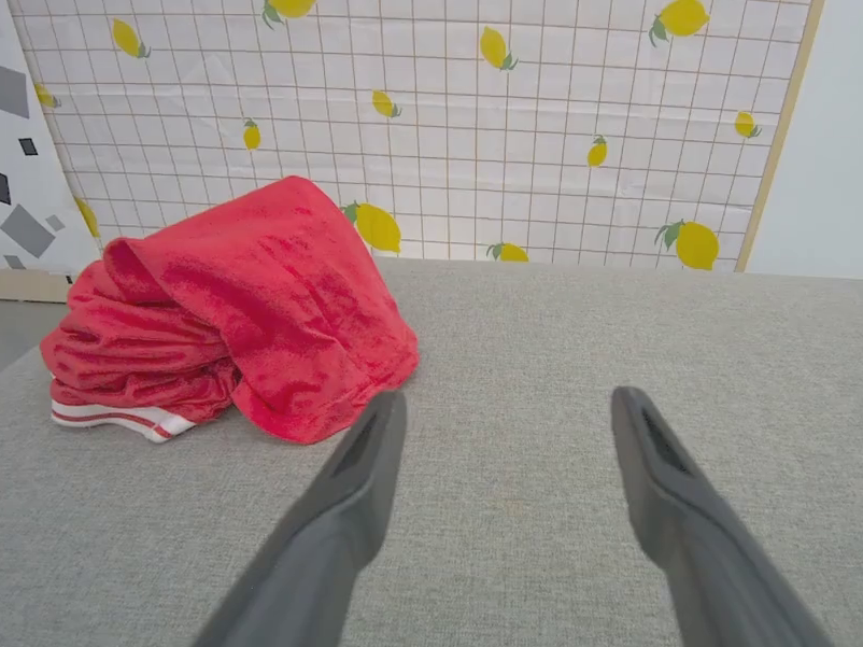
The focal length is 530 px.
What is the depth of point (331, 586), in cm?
7.2
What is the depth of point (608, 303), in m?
0.390
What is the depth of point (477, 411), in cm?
27.9
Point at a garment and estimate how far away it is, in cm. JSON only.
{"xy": [231, 308], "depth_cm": 23.9}
